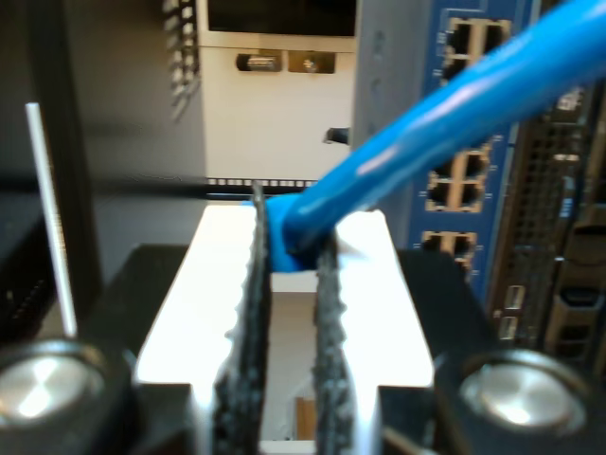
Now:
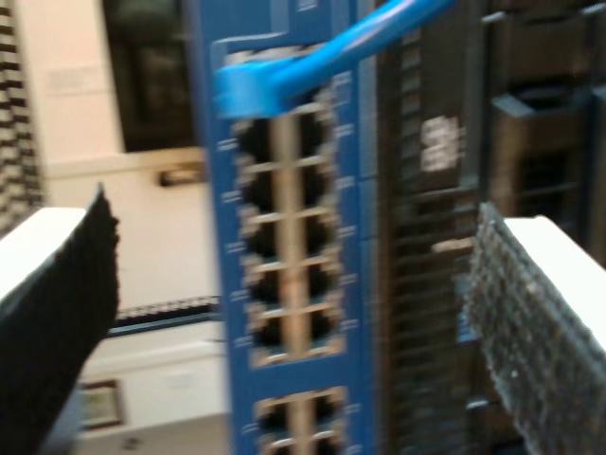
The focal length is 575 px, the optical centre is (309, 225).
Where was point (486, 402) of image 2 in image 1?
[563, 259]
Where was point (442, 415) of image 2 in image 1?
[532, 259]
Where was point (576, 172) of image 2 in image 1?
out of view
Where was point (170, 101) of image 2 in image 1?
out of view
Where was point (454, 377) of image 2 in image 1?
[546, 237]
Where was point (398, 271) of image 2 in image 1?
[529, 168]
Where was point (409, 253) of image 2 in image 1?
[538, 158]
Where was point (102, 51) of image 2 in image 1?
out of view
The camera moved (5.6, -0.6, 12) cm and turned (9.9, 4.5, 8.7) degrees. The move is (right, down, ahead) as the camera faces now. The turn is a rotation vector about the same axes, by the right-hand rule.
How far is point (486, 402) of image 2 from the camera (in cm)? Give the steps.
In image 1: (563, 259)
Lens distortion: small
Corrected for the turn = (563, 259) rotated by (-9.9, -4.5, -8.7) degrees = (525, 322)
Disparity in y = 322 − 402 = -80 px
Pixels from centre = 322 − 225 = 97 px
Depth = (focal length × move down − pixels from centre × move ahead) / disparity = (575 × (-0.6) − 97 × 12) / (-80) = (-345 − 1164) / (-80) = -1509 / (-80) = 18.9 cm
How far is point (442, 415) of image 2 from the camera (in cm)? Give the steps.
In image 1: (532, 259)
Lens distortion: small
Corrected for the turn = (532, 259) rotated by (-9.9, -4.5, -8.7) degrees = (495, 327)
Disparity in y = 327 − 415 = -88 px
Pixels from centre = 327 − 225 = 102 px
Depth = (focal length × move down − pixels from centre × move ahead) / disparity = (575 × (-0.6) − 102 × 12) / (-88) = (-345 − 1224) / (-88) = -1569 / (-88) = 17.8 cm
